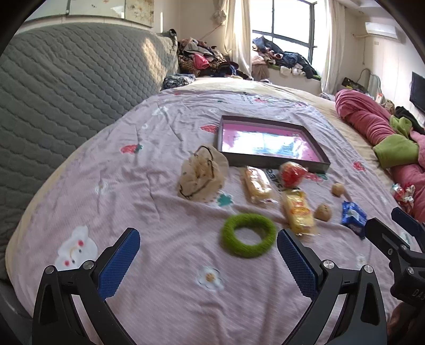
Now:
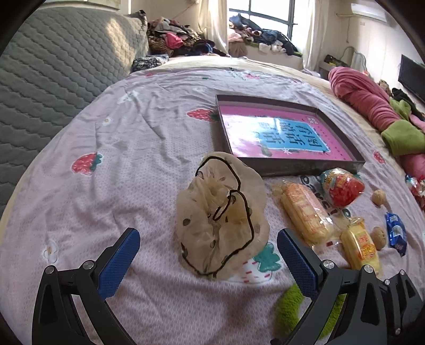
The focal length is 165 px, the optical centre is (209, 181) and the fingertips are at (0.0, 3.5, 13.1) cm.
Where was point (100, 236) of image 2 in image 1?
[136, 183]
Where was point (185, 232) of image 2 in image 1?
[183, 179]
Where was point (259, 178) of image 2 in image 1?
[225, 158]
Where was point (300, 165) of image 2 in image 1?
[268, 161]
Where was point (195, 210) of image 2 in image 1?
[189, 169]
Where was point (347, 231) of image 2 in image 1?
[286, 197]
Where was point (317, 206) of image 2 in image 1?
[268, 182]
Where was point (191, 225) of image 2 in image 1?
[186, 175]
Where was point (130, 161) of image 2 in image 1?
[160, 151]
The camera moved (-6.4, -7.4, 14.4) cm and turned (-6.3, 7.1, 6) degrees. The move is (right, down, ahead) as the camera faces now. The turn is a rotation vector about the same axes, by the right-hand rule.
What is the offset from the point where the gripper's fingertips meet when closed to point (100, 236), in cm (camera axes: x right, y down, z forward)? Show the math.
Same point in image 1: (136, 183)
Lens distortion: too large to triangulate
Depth ≈ 14.5 cm
Right of the camera ≈ -12.1 cm
Down from the camera ≈ 6.1 cm
Offset = (right, down, depth) − fingertips = (-12.1, 6.1, 14.5) − (0.0, 3.5, 13.1) = (-12.1, 2.6, 1.4) cm
Would closing now pinch that exact spot? no
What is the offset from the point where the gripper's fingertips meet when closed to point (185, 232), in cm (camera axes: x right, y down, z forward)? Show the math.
Same point in image 1: (183, 179)
Lens distortion: small
With the camera's turn undone = (183, 179) rotated by (6.3, -7.1, -6) degrees = (160, 164)
Parallax in y = 164 − 232 = -68 px
Pixels from centre = 164 − 181 = -17 px
Depth = (focal length × move down − pixels from centre × move ahead) ÷ parallax = (165 × (-7.4) − (-17) × 14.4) ÷ (-68) = (-1221 − (-244.8)) ÷ (-68) = -976.2 ÷ (-68) = 14.4 cm
Right of the camera ≈ -2.2 cm
Down from the camera ≈ 4.6 cm
Offset = (right, down, depth) − fingertips = (-2.2, 4.6, 14.4) − (0.0, 3.5, 13.1) = (-2.2, 1.1, 1.3) cm
Would closing now pinch that exact spot? maybe
